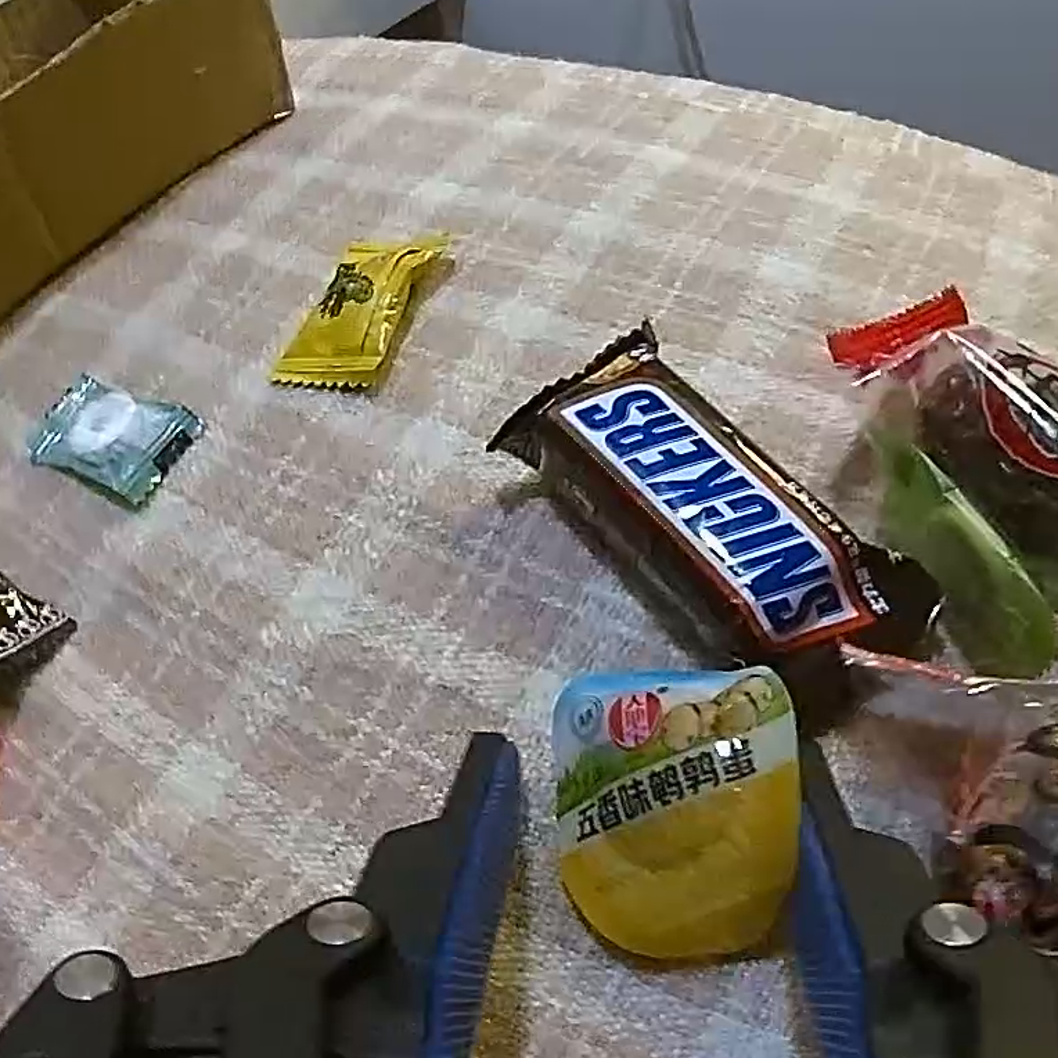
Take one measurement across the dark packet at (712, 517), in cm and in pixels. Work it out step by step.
True size ≈ 6.4 cm
Edges: (561, 381), (847, 639)
Apparent size = √((847 − 561)² + (639 − 381)²) = 385 px
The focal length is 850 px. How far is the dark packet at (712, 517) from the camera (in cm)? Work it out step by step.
Distance from the camera = focal length × true size / apparent size = 850 × 6.4 / 385 = 14.1 cm
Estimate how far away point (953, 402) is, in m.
0.13
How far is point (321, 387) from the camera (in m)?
0.17
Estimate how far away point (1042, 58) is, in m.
0.49
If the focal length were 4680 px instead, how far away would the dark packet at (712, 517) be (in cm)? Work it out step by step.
Distance from the camera = focal length × true size / apparent size = 4680 × 6.4 / 385 = 77.8 cm
